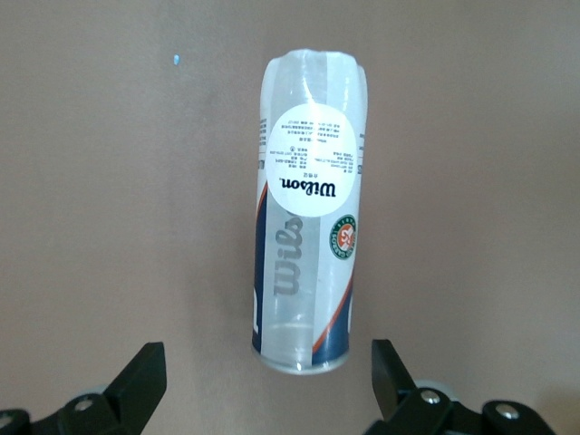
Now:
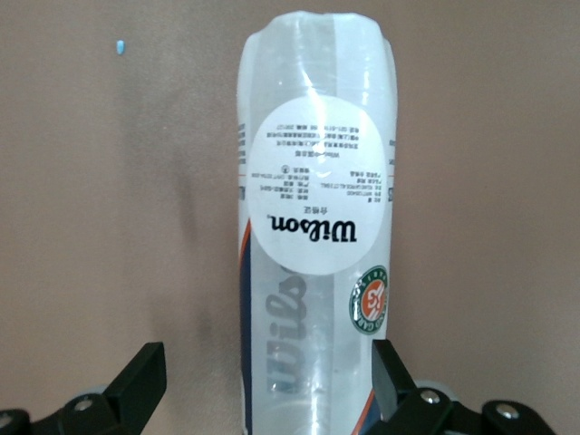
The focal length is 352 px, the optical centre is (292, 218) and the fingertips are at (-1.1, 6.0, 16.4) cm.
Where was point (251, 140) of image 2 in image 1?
[270, 129]
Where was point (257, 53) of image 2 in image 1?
[277, 73]
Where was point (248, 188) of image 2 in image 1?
[267, 160]
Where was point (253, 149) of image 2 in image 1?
[271, 136]
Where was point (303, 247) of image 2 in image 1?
[301, 198]
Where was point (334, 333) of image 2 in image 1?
[319, 256]
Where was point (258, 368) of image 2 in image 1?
[268, 279]
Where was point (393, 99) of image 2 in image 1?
[364, 107]
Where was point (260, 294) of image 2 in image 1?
[272, 230]
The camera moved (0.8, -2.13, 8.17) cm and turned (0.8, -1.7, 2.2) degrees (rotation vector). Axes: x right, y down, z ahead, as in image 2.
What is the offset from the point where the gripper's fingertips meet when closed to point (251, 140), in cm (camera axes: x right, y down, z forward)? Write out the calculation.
In image 1: (270, 129)
Lens distortion: small
With the camera's turn undone = (270, 129) rotated by (-0.8, 1.7, -2.2) degrees = (277, 135)
Parallax in x = 277 − 251 = 26 px
Pixels from centre = 277 − 292 = -15 px
Depth = (focal length × move right − pixels from centre × move ahead) / parallax = (352 × 0.8 − (-15) × 8.17) / 26 = (281.6 − (-122.55)) / 26 = 404.15 / 26 = 15.5 cm
Right of the camera = (x − centre x) × depth / focal length = (251 − 292) × 15.5 / 352 = -1.8 cm
Down from the camera = (y − centre y) × depth / focal length = (140 − 218) × 15.5 / 352 = -3.4 cm
Offset = (right, down, depth) − fingertips = (-1.8, -3.4, 15.5) − (-1.1, 6.0, 16.4) = (-0.7, -9.4, -0.9) cm
Between the fingers? no
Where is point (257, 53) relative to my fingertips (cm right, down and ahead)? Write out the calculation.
In image 1: (277, 73)
Lens distortion: small
With the camera's turn undone = (277, 73) rotated by (-0.8, 1.7, -2.2) degrees = (282, 79)
Parallax in y = 79 − 53 = 26 px
Pixels from centre = 79 − 218 = -139 px
Depth = (focal length × move down − pixels from centre × move ahead) / parallax = (352 × (-2.13) − (-139) × 8.17) / 26 = (-749.76 − (-1135.63)) / 26 = 385.87 / 26 = 14.8 cm
Right of the camera = (x − centre x) × depth / focal length = (257 − 292) × 14.8 / 352 = -1.5 cm
Down from the camera = (y − centre y) × depth / focal length = (53 − 218) × 14.8 / 352 = -6.9 cm
Offset = (right, down, depth) − fingertips = (-1.5, -6.9, 14.8) − (-1.1, 6.0, 16.4) = (-0.4, -12.9, -1.6) cm
Between the fingers? no
